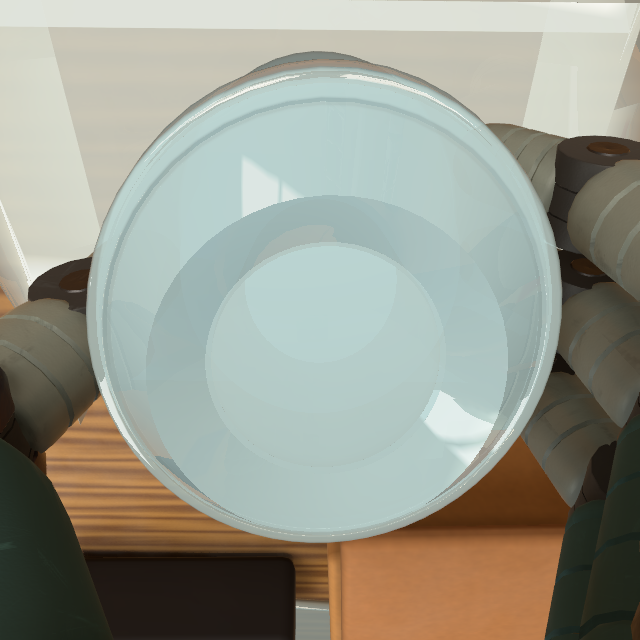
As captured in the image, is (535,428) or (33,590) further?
(535,428)

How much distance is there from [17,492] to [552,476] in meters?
0.146

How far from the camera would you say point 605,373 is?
142 mm

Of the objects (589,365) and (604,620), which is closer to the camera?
(604,620)

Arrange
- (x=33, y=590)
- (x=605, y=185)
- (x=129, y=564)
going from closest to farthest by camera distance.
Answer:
(x=33, y=590) < (x=605, y=185) < (x=129, y=564)

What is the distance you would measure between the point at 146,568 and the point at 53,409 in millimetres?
388

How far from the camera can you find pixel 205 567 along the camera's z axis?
46.8cm

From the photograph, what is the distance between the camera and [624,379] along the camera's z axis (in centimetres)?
13.6

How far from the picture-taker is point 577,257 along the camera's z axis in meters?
0.172

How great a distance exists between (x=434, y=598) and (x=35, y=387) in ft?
0.745

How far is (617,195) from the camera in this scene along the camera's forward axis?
0.130 m

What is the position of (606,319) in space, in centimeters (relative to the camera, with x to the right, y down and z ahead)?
(7.9, 0.0, 14.8)

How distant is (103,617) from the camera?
0.096 meters

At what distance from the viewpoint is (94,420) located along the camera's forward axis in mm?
386

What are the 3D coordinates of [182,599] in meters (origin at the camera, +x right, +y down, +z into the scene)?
(-0.113, 0.229, 0.440)

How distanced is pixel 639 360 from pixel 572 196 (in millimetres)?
46

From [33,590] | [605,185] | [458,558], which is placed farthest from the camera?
[458,558]

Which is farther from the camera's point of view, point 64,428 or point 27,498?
point 64,428

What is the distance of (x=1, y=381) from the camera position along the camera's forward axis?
5.00 inches

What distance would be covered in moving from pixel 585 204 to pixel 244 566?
43.5 centimetres

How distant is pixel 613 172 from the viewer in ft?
0.441

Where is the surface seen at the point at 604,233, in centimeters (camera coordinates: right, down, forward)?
(6.9, -2.1, 13.1)

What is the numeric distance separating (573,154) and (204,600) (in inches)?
17.14
